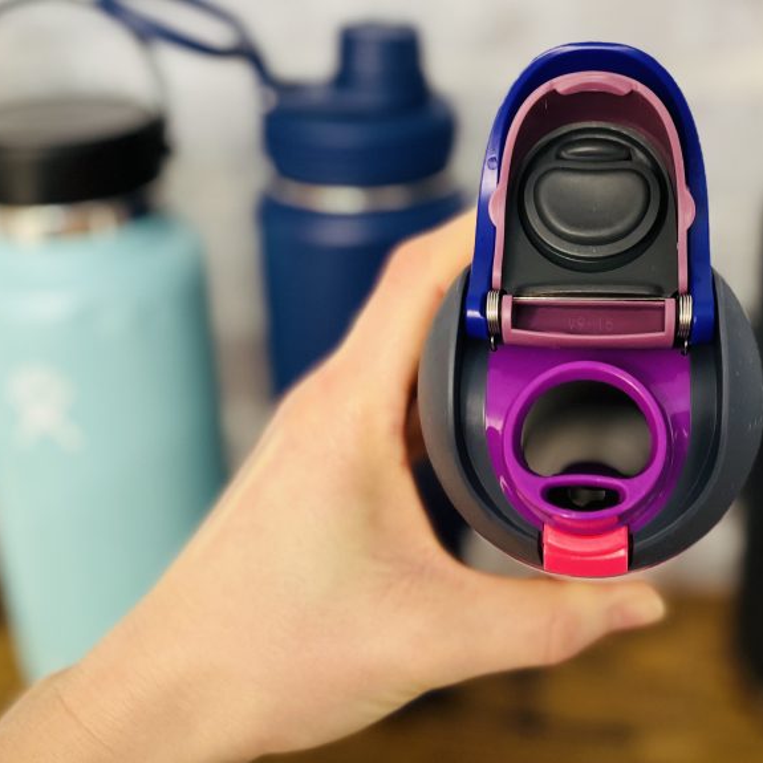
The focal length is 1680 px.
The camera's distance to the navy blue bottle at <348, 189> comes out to fifty-eight centimetres.
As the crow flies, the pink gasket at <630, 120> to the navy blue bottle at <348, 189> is seventeen centimetres.
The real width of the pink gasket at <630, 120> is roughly four centimetres.
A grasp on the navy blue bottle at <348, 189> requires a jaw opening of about seven centimetres.
